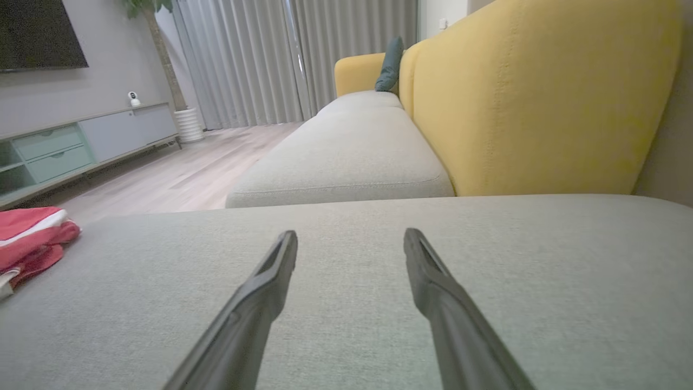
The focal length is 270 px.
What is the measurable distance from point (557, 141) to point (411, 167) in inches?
10.83

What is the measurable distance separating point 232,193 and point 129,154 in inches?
92.93

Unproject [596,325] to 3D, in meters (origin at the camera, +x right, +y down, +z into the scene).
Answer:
(0.184, 0.080, 0.189)

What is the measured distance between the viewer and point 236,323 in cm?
7.0

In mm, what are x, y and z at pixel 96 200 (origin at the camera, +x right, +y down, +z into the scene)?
(-1685, -111, 1744)

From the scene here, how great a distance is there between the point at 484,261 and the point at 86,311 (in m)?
0.401

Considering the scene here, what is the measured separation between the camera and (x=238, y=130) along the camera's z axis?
12.007 ft

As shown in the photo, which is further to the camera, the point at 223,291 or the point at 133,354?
the point at 223,291

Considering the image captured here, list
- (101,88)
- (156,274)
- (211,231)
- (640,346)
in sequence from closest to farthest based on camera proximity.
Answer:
1. (640,346)
2. (156,274)
3. (211,231)
4. (101,88)

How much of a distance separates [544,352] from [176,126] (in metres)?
3.598

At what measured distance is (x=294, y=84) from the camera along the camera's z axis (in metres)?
3.547

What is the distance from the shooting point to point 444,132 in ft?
2.375

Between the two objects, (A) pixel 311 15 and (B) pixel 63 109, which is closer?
(B) pixel 63 109

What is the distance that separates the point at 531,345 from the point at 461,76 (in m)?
0.572

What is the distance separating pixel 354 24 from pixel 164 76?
2.332m

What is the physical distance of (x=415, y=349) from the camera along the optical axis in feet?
0.620

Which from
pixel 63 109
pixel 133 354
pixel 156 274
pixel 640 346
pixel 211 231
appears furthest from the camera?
pixel 63 109

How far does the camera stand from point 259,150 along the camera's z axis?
8.096 feet

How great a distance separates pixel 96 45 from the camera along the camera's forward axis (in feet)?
7.376

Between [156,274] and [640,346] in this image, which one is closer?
[640,346]

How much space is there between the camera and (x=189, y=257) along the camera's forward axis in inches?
12.68

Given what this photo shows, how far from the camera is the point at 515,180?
0.493 meters

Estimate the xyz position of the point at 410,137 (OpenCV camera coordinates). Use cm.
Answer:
(20.2, -25.1, 84.9)
